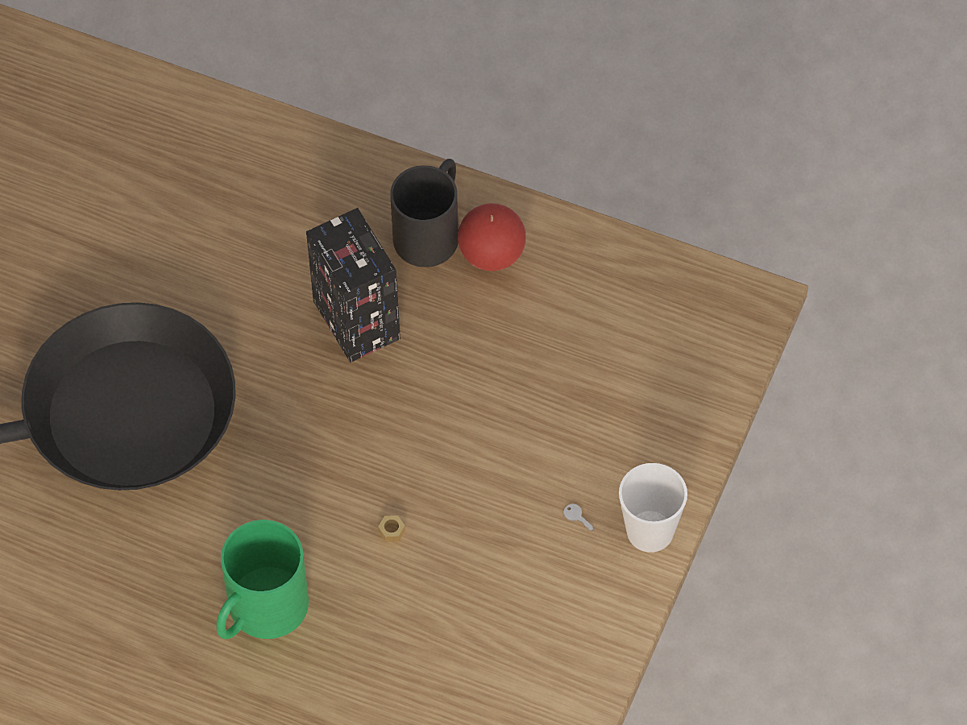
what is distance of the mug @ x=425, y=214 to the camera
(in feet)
13 ft
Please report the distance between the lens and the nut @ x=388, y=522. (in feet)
12 ft
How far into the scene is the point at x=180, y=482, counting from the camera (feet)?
13 ft
